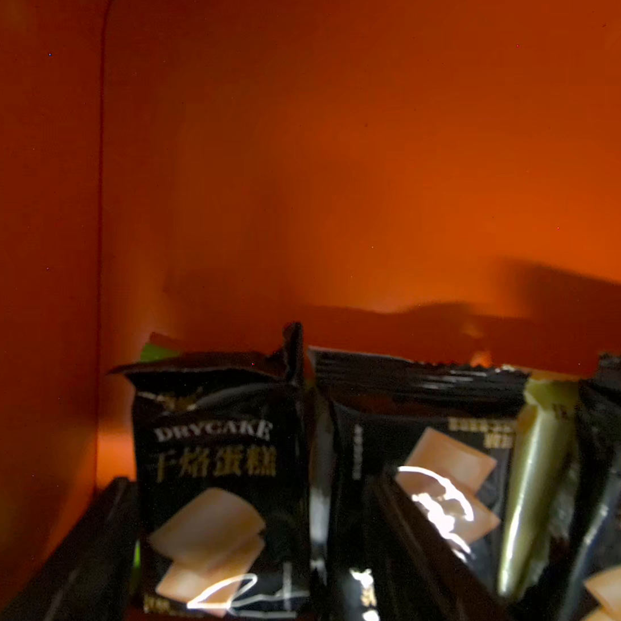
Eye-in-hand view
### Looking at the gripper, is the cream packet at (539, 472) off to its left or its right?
right

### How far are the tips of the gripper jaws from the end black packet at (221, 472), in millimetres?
11 mm

